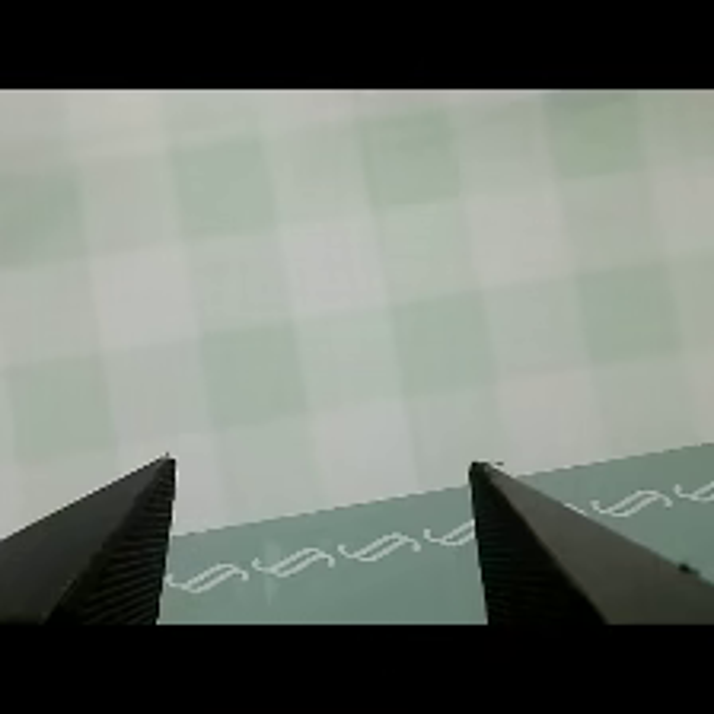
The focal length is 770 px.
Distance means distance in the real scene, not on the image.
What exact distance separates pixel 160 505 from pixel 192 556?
193 mm

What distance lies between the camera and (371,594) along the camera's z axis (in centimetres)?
30.8

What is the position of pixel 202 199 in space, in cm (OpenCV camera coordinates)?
(-5.3, -7.0, 31.4)

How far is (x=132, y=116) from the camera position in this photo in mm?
315

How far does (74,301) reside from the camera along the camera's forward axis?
0.310 metres

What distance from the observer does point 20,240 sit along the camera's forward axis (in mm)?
311

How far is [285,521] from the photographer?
1.013ft

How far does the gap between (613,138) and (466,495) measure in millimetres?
161

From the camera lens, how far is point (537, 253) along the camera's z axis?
31.7 cm

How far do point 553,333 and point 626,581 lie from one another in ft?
0.803

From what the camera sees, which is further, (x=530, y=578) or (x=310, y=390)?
(x=310, y=390)

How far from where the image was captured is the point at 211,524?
1.010ft

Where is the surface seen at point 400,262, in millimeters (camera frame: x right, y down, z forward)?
(28, -44, 315)

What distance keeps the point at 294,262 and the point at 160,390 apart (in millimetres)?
75

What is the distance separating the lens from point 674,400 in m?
0.316

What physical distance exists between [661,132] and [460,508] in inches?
7.03

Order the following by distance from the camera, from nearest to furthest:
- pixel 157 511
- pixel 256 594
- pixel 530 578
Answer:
1. pixel 530 578
2. pixel 157 511
3. pixel 256 594

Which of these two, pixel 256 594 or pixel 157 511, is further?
pixel 256 594

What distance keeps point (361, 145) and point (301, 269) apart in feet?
0.189

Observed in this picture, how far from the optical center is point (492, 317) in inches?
12.41

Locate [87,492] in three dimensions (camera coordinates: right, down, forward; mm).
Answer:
(-98, 49, 307)

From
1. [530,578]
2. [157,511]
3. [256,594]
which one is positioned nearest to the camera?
[530,578]
